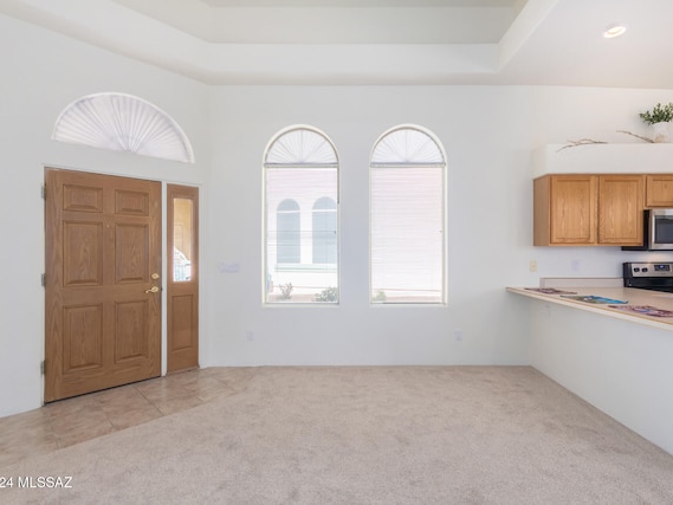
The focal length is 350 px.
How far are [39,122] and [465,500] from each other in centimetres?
459

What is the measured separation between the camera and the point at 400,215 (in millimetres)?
4531

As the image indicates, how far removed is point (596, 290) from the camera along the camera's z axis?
3886 mm

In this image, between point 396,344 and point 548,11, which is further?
point 396,344

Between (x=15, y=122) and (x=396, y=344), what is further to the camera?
(x=396, y=344)

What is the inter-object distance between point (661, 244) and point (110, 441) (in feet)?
18.4

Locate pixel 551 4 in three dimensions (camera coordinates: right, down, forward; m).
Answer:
(1.79, -2.06, 2.87)

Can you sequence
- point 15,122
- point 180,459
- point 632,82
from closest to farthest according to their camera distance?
1. point 180,459
2. point 15,122
3. point 632,82

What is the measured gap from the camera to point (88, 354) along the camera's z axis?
12.0ft

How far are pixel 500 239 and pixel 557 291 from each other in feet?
2.87

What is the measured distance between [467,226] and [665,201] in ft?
6.93

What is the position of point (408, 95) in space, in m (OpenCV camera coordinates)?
(0.91, -1.97, 4.40)

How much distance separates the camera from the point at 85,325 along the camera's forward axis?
3.64 metres

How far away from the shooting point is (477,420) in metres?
2.96

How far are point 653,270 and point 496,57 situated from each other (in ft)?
10.2

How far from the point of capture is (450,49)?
4018 mm

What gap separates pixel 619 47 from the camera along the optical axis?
11.0ft

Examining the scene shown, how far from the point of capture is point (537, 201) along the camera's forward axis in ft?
13.8

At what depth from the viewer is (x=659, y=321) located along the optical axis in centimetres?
227

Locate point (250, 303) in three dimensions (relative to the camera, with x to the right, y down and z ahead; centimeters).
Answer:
(-108, 64, 448)

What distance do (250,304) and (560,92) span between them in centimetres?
467

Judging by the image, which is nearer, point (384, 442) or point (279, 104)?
point (384, 442)

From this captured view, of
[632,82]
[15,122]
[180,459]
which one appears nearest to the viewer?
[180,459]
